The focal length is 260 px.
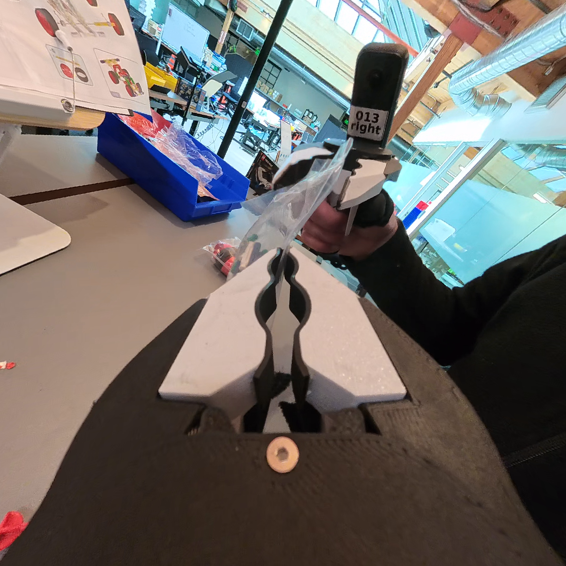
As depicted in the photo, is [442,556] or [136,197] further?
[136,197]

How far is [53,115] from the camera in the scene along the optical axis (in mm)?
258

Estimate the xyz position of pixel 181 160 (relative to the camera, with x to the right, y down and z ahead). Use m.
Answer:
(-0.233, -0.281, 0.584)

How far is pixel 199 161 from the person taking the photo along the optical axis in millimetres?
627

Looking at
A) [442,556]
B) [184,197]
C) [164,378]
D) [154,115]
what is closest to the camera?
[442,556]

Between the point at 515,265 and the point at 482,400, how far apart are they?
221mm

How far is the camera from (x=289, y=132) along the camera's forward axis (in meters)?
2.164

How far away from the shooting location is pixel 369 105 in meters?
0.252

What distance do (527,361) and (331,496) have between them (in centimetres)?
32.4

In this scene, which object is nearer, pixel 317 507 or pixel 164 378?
pixel 317 507

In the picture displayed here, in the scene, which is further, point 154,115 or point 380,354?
point 154,115

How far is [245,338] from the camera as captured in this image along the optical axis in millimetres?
79

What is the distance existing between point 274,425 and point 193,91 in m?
3.301

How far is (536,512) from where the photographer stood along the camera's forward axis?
0.627 ft

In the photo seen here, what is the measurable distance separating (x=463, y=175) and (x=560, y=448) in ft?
14.758

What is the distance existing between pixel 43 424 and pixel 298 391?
262 mm

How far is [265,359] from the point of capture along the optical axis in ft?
0.239

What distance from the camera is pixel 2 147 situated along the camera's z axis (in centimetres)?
27.5

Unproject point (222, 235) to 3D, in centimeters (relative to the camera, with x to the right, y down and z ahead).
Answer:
(-14.1, -11.1, 59.9)

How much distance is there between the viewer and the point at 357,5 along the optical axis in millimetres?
4353

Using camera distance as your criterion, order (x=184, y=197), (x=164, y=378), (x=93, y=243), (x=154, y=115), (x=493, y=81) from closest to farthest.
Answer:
(x=164, y=378)
(x=93, y=243)
(x=184, y=197)
(x=154, y=115)
(x=493, y=81)

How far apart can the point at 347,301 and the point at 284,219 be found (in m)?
0.071

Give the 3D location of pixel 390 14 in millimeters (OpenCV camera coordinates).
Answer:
(1750, -4378, 4072)
